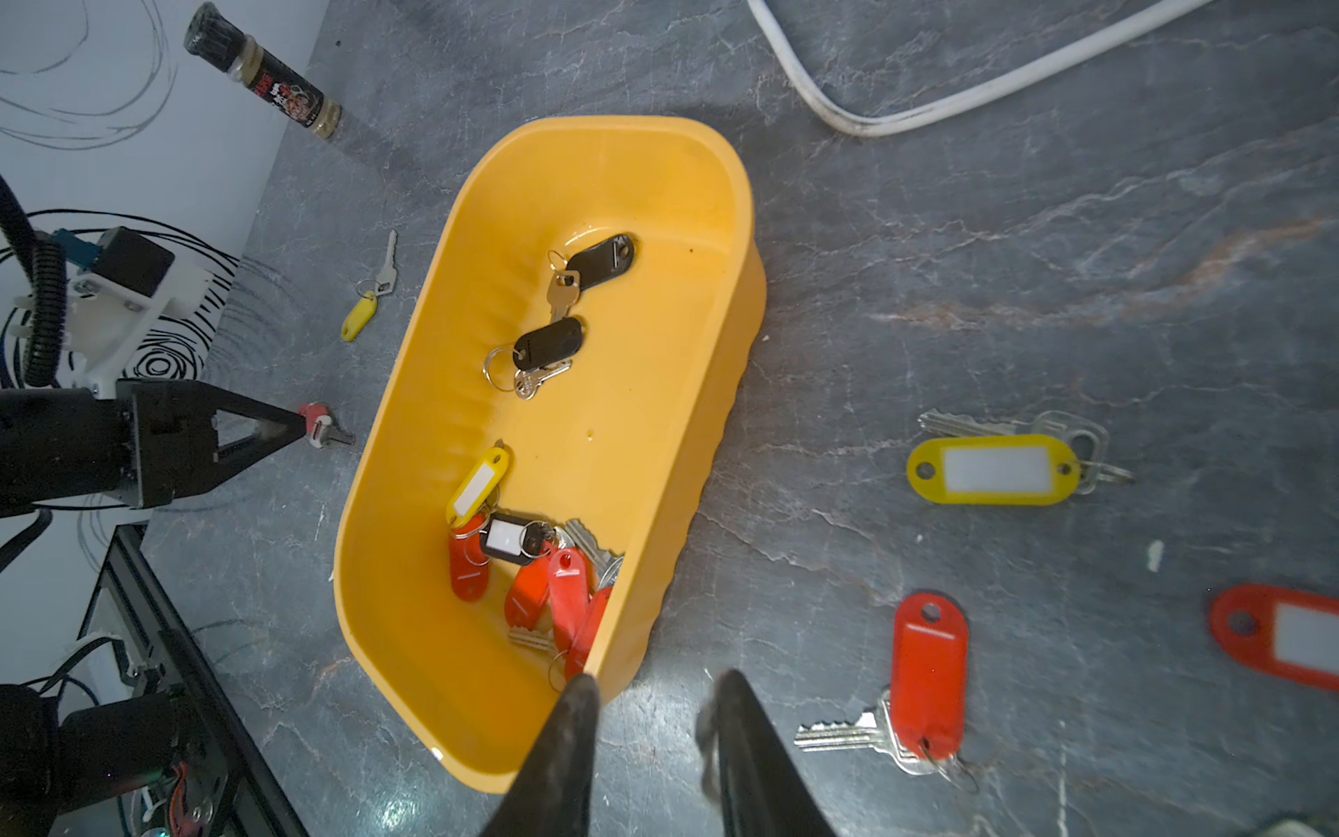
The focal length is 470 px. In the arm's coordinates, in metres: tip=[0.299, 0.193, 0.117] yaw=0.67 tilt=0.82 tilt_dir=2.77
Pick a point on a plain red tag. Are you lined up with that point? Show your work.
Plain red tag: at (927, 626)
Where the gripper would land if lowered straight down: (790, 608)
Gap right in the image ≈ 0.048 m
Gap up in the image ≈ -0.001 m
Image right, in the arm's axes = (cos(yaw), sin(yaw)) = (cos(0.67), sin(0.67)) = (0.784, 0.621)
Image up, in the arm's axes = (-sin(yaw), cos(yaw)) = (-0.621, 0.784)
Move = gap right × image right + gap up × image up = 0.048 × (0.784, 0.621) + (-0.001) × (-0.621, 0.784) = (0.038, 0.029) m
New position = tip + move = (0.299, 0.193) + (0.038, 0.029) = (0.337, 0.222) m
Distance to move = √(0.038² + 0.029²) = 0.048 m
Lined up (within 0.02 m)? 0.048 ≥ 0.02, so no
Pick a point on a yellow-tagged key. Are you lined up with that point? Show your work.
Yellow-tagged key: at (992, 469)
Where the gripper would land if lowered straight down: (790, 608)
Gap right in the image ≈ 0.073 m
Gap up in the image ≈ 0.048 m
Image right, in the arm's axes = (cos(yaw), sin(yaw)) = (cos(0.67), sin(0.67)) = (0.784, 0.621)
Image up, in the arm's axes = (-sin(yaw), cos(yaw)) = (-0.621, 0.784)
Move = gap right × image right + gap up × image up = 0.073 × (0.784, 0.621) + 0.048 × (-0.621, 0.784) = (0.027, 0.083) m
New position = tip + move = (0.299, 0.193) + (0.027, 0.083) = (0.326, 0.276) m
Distance to move = √(0.027² + 0.083²) = 0.087 m
Lined up (within 0.02 m)? 0.087 ≥ 0.02, so no
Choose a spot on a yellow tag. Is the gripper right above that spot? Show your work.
Yellow tag: at (365, 309)
Where the gripper would land if lowered straight down: (790, 608)
Gap right in the image ≈ -0.327 m
Gap up in the image ≈ 0.189 m
Image right, in the arm's axes = (cos(yaw), sin(yaw)) = (cos(0.67), sin(0.67)) = (0.784, 0.621)
Image up, in the arm's axes = (-sin(yaw), cos(yaw)) = (-0.621, 0.784)
Move = gap right × image right + gap up × image up = -0.327 × (0.784, 0.621) + 0.189 × (-0.621, 0.784) = (-0.374, -0.055) m
New position = tip + move = (0.299, 0.193) + (-0.374, -0.055) = (-0.075, 0.138) m
Distance to move = √((-0.374)² + (-0.055)²) = 0.378 m
Lined up (within 0.02 m)? 0.378 ≥ 0.02, so no
